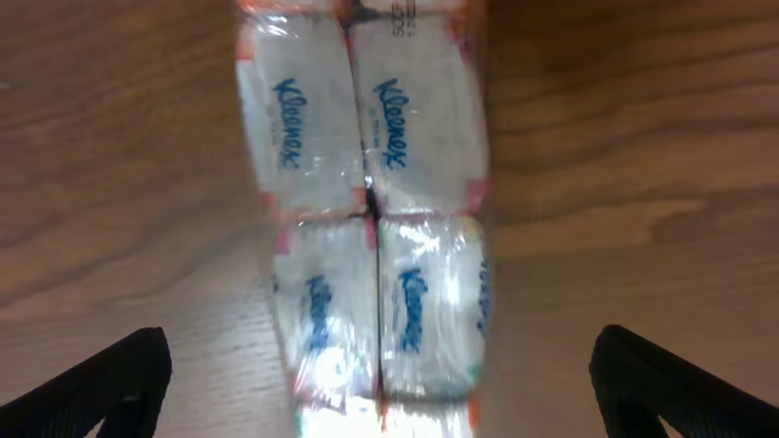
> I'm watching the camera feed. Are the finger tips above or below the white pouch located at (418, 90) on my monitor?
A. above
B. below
B
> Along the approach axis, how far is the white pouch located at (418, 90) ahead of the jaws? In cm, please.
3.2 cm.
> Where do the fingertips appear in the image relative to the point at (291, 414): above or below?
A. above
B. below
A
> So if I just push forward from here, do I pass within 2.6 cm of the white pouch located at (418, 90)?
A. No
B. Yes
A
